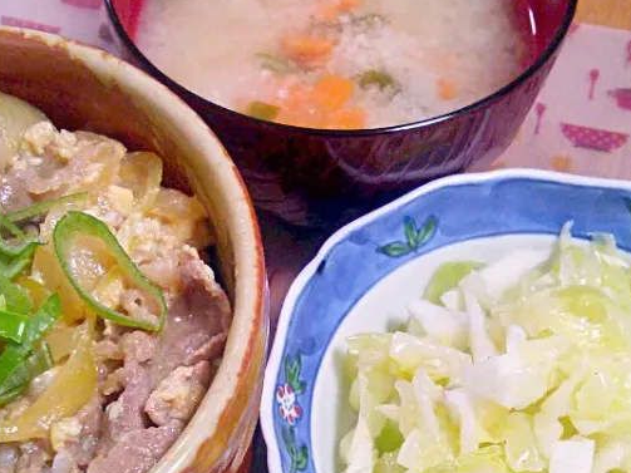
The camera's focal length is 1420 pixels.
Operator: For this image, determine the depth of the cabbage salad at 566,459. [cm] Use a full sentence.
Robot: Along the camera's viewing axis, the cabbage salad at 566,459 is 30 cm out.
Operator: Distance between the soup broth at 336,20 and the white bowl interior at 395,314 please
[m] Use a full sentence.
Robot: From the soup broth at 336,20 to the white bowl interior at 395,314 it is 0.09 m.
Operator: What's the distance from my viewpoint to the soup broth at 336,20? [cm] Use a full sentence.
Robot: The depth of the soup broth at 336,20 is 38 cm.
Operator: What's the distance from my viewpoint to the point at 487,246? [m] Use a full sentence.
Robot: The camera sees the point at 487,246 at a depth of 0.34 m.
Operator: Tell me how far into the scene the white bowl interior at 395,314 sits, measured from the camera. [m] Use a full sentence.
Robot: The white bowl interior at 395,314 has a depth from the camera of 0.34 m.
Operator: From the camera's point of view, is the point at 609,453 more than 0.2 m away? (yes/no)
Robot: Yes.
